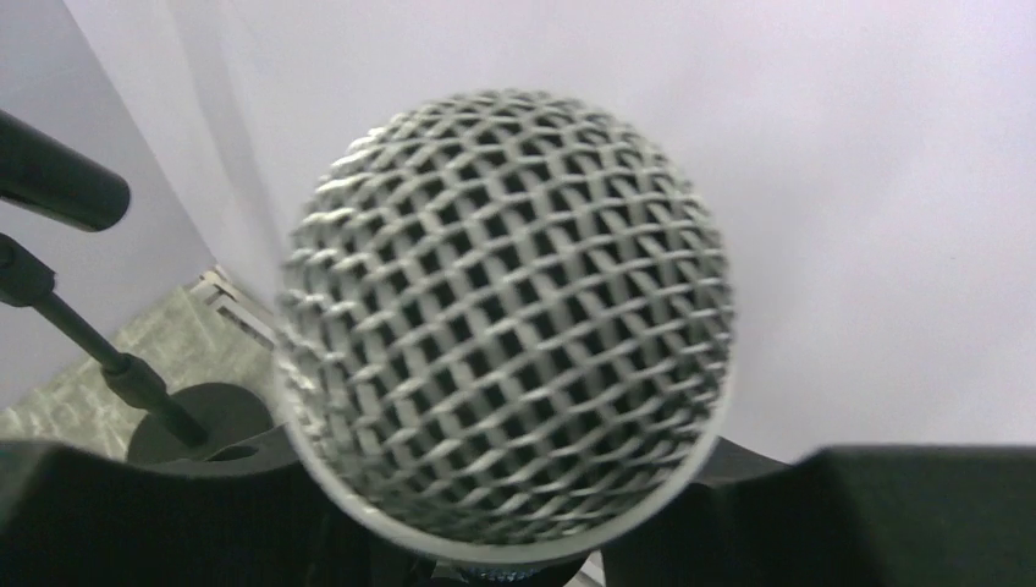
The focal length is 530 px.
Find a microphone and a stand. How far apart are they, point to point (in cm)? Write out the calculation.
Microphone: pixel (55, 184), depth: about 24.7 cm
Stand: pixel (199, 421), depth: about 44.0 cm
Gap across the image: about 16.8 cm
Depth gap = 44.0 - 24.7 = 19.3 cm
Total distance = sqrt(gap across the image^2 + depth gap^2) = sqrt(16.8^2 + 19.3^2) = 25.6 cm
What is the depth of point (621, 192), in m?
0.063
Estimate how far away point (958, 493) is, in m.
0.032
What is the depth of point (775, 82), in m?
0.139
